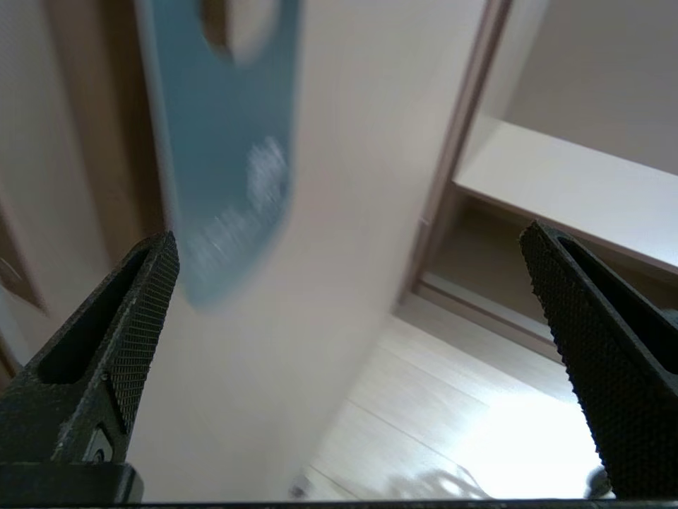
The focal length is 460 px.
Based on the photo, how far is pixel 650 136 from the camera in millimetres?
1163

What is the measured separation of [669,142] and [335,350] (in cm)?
97.4

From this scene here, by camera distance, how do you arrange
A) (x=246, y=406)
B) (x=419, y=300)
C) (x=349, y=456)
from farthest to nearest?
(x=419, y=300) > (x=349, y=456) > (x=246, y=406)

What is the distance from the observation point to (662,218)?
109.6cm

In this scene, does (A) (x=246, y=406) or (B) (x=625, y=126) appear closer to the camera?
(A) (x=246, y=406)

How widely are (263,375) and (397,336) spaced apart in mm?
722

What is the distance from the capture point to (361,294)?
0.836 metres

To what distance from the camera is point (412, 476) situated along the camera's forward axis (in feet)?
3.251

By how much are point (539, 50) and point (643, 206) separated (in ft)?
1.466

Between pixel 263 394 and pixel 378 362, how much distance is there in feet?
2.055

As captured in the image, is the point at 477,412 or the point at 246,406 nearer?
the point at 246,406

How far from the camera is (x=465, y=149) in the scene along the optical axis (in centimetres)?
102.2

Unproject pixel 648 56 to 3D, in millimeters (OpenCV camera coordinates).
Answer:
(694, -445, 1075)

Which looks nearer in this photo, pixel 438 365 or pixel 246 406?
pixel 246 406

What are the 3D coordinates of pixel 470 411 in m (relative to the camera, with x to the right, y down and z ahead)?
(0.314, 0.377, 1.113)

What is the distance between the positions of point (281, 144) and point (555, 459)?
1126 millimetres

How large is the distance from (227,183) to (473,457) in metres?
1.038

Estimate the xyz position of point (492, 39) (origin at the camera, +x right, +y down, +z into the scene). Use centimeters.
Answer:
(28.2, -39.6, 86.8)

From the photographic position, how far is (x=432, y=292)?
1.303 meters

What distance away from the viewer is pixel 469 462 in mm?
1032

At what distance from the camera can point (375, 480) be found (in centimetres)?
97.2

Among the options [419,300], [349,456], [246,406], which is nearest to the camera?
[246,406]

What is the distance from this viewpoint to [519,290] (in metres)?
1.316
